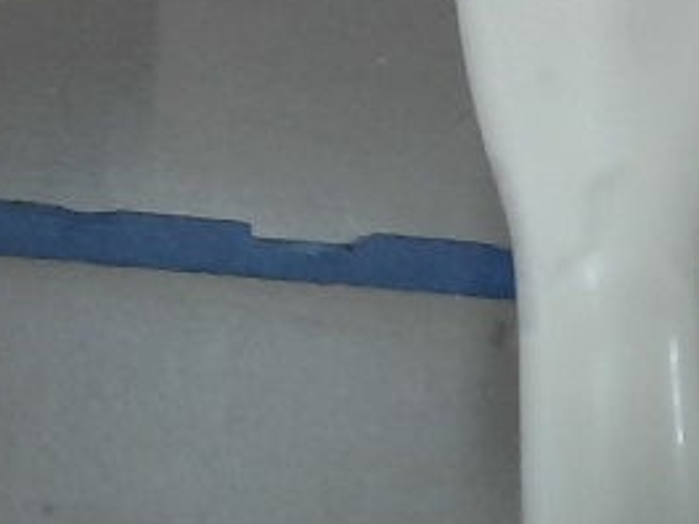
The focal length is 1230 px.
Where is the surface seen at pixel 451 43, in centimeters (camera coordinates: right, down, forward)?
(1.8, -3.9, 22.1)

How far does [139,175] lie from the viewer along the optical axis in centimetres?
22.9

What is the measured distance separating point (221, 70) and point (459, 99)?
43 mm

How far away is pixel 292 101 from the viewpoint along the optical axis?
0.224m

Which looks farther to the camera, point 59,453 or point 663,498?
point 59,453

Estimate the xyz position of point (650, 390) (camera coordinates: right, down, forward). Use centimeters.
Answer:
(3.3, 1.4, 13.5)

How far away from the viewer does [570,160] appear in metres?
0.139

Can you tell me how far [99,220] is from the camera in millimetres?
232

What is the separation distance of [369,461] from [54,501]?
5.8 centimetres

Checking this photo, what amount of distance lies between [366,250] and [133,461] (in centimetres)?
5.8

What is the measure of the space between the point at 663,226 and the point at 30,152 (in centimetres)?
13.4

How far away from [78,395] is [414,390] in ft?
0.200

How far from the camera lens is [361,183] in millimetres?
224

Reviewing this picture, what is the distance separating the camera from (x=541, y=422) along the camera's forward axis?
0.459ft

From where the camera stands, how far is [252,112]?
0.740 feet

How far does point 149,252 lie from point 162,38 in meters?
0.039

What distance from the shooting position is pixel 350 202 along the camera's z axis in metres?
0.224

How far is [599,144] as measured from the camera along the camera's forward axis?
13.8 centimetres

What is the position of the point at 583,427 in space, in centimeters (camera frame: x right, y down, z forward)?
(2.6, 1.9, 13.6)

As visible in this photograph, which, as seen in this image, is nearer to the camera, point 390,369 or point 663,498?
point 663,498
